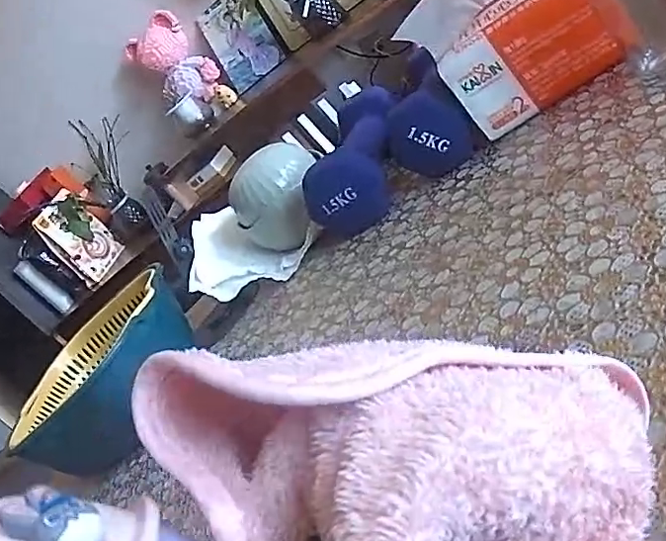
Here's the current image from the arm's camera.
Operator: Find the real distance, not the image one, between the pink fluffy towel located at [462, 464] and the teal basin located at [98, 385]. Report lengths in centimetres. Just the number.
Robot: 42.6
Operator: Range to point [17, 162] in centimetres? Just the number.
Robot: 252.1
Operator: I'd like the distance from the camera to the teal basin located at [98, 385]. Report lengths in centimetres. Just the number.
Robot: 49.4
